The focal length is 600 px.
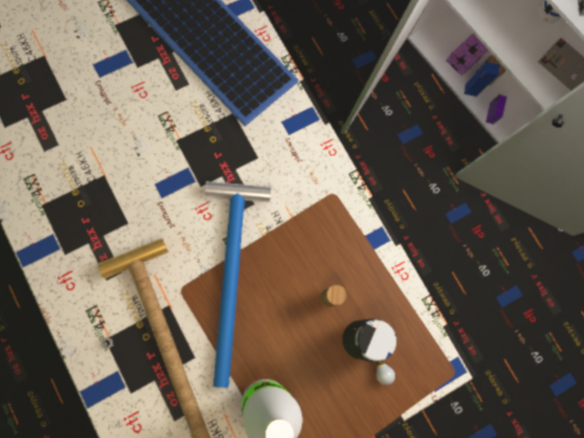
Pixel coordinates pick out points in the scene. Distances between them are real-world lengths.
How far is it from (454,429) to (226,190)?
1289 mm

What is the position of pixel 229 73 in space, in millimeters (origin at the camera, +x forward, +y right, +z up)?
(1056, -112, 260)

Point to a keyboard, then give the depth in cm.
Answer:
[207,35], 106.5 cm

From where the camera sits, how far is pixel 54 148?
1017 millimetres

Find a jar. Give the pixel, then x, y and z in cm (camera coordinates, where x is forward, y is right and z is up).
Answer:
(369,340), at (89.1, 11.4, -17.7)

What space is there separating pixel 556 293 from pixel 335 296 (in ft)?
4.440

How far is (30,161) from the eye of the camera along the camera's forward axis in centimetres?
100.9

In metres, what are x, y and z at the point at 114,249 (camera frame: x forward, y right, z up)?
(0.996, -0.295, -0.051)

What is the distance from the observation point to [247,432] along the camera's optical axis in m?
0.780

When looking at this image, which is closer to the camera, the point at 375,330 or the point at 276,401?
the point at 276,401

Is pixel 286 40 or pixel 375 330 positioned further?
pixel 286 40

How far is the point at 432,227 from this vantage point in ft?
6.619

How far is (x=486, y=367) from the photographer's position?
1.948 m

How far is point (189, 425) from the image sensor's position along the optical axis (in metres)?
0.937

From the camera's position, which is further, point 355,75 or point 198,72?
point 355,75

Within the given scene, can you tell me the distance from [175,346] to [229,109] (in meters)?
0.414

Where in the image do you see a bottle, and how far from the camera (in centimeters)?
(270, 415), 72.9 centimeters

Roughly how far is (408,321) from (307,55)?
1314 mm

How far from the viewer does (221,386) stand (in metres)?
0.948

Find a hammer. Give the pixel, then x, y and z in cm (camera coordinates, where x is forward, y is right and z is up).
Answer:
[160,330], at (95.4, -20.8, -17.5)

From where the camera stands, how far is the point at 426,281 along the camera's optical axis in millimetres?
1981
